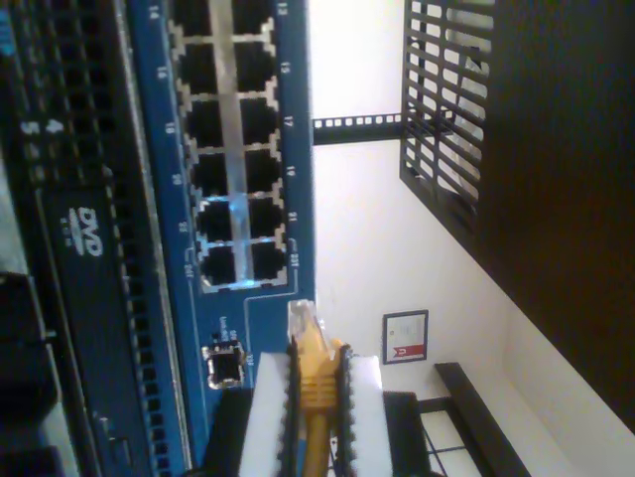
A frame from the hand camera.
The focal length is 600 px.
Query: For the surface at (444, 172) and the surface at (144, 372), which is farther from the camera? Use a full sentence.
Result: As for the surface at (444, 172) and the surface at (144, 372), the farther away is the surface at (444, 172).
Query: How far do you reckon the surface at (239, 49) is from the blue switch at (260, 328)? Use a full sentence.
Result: The actual distance between the surface at (239, 49) and the blue switch at (260, 328) is close to 8.4 centimeters.
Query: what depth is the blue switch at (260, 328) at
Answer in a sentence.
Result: The distance from the camera to the blue switch at (260, 328) comes out to 18.9 centimeters.
